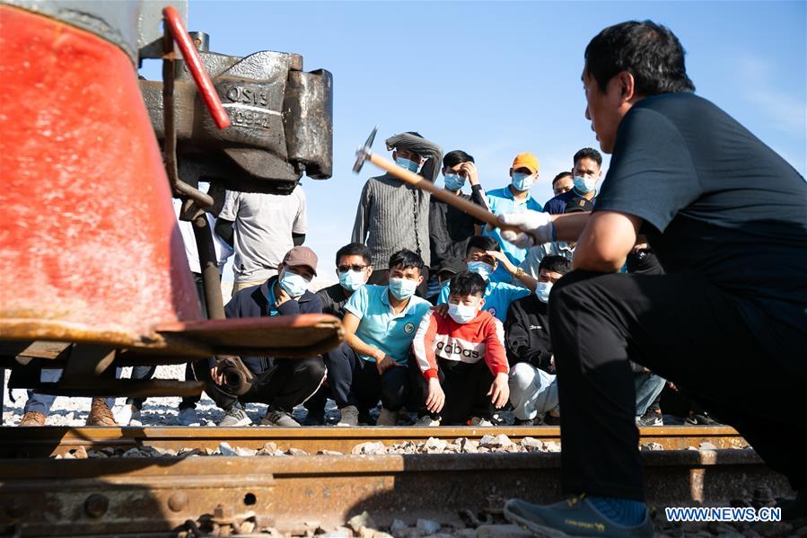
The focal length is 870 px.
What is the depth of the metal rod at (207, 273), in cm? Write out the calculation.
Edge pixels: (201, 216), (213, 318)
Real span ≈ 38.1 cm
Span in the image = sqrt((213 - 201)^2 + (318 - 216)^2) = 103 px
Distance from the camera = focal length * real span / span in the image = 870 * 38.1 / 103 = 321.8 cm
